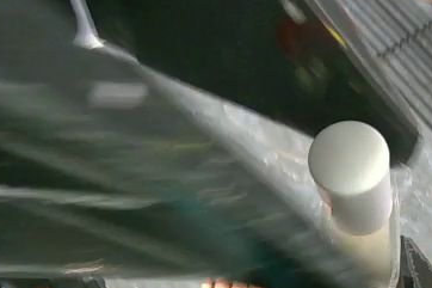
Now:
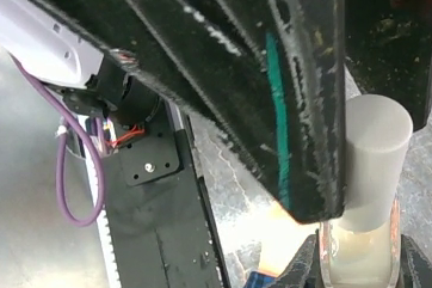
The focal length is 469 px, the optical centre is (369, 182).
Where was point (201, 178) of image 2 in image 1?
out of view
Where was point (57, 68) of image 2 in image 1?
out of view
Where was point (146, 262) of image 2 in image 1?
out of view
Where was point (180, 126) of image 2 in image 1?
[88, 274]
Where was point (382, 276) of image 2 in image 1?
moved
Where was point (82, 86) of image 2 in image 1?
out of view
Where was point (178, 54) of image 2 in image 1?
moved
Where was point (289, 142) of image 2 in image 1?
moved
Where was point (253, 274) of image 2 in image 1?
out of view
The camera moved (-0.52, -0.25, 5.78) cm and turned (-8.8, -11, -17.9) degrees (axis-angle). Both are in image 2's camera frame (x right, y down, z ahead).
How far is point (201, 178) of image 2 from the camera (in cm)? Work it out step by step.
In image 1: out of view, so can't triangulate
Estimated depth ≈ 55.3 cm
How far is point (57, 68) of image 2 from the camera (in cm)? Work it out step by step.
In image 1: out of view, so can't triangulate
Estimated depth ≈ 39.6 cm
